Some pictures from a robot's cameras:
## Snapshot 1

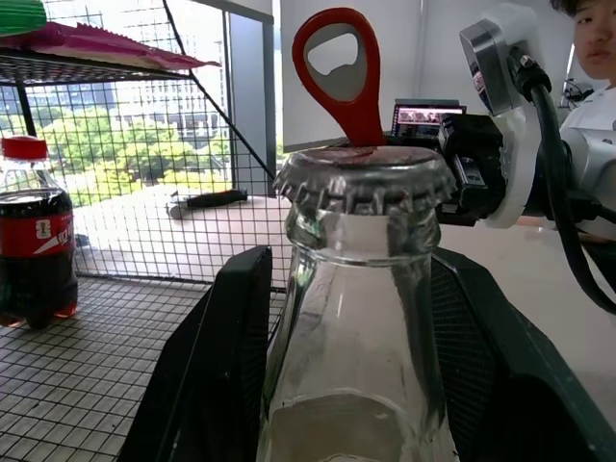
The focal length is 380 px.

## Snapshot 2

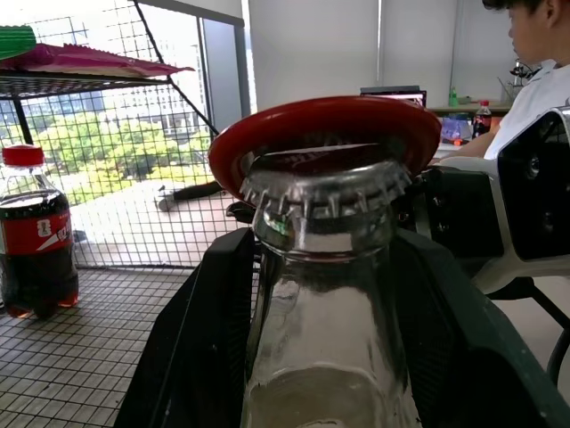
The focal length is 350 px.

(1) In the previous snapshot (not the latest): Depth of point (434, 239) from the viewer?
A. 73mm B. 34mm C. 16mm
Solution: A
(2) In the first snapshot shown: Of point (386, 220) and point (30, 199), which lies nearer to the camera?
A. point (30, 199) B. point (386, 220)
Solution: B
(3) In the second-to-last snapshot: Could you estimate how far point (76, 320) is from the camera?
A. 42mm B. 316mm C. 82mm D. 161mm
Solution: B
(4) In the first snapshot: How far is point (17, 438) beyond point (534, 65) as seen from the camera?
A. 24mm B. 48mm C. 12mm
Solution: B
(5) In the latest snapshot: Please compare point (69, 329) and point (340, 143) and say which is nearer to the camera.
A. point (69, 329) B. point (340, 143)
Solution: B
